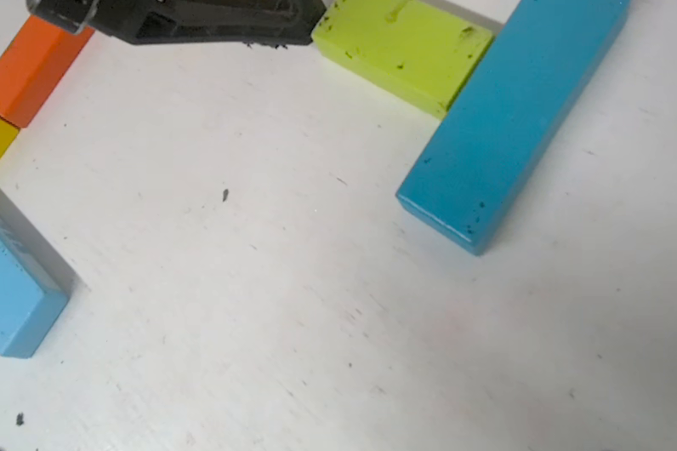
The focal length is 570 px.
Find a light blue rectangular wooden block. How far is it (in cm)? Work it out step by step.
Pixel: (489, 142)
Edges: (473, 75), (557, 127)
Size in pixels = sqrt((557 - 473)**2 + (127 - 75)**2) = 99 px
Real size ~ 2.9 cm
Depth = focal length * real size / size in pixels = 570 * 2.9 / 99 = 16.7 cm
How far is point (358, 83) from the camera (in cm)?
22.0
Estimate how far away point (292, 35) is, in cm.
21.8
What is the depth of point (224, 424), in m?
0.19
